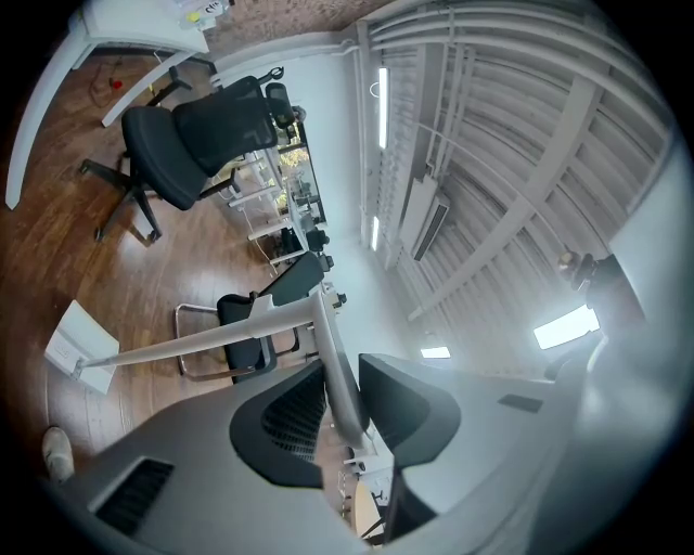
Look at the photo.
Tell me the distance from the viewpoint to the surface at [350, 206]. In meters, please. Leave out the unit.
5.0
Would you say the surface at [234, 302] or the surface at [445, 222] is farther from the camera?
surface at [445, 222]
Please determine how far apart the surface at [457, 232] and the surface at [350, 206] are. In meters, please. Leave out the unit.
3.6
distance from camera to the surface at [424, 233], in meters? Leave out the unit.
2.5
Depth estimate for the surface at [411, 190], please. In meters, please. Leave out the unit.
2.4
Depth reading at the surface at [413, 196], in meters? Leave out the unit.
2.4
Say the depth of the surface at [457, 232]. In meters, please. Leave out the unit.
2.2
